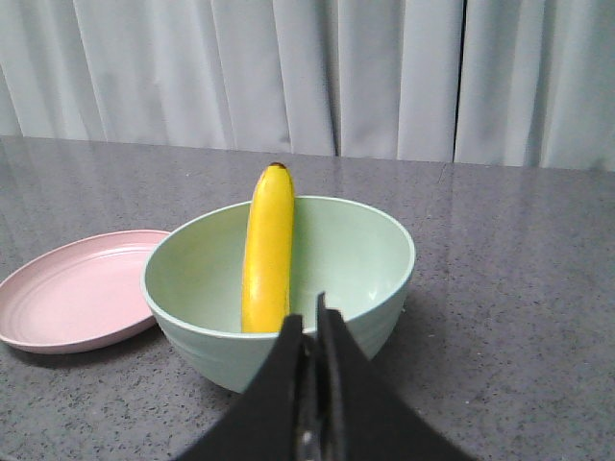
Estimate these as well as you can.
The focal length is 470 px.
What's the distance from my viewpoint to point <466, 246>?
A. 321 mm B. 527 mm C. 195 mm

B

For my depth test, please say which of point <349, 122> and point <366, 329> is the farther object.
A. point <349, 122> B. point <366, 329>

A

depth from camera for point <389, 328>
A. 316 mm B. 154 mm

A

